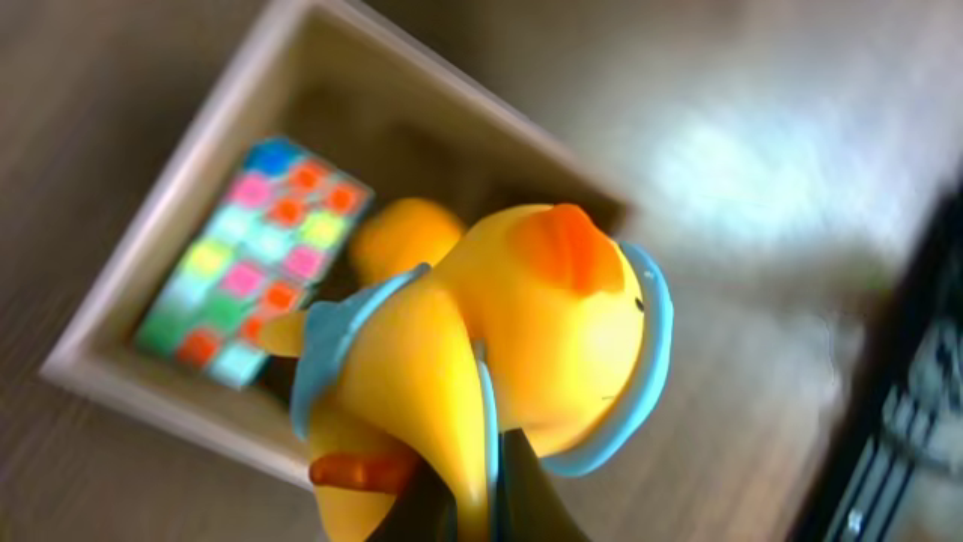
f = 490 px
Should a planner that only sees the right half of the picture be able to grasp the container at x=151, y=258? No
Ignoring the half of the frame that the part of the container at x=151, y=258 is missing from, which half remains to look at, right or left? Left
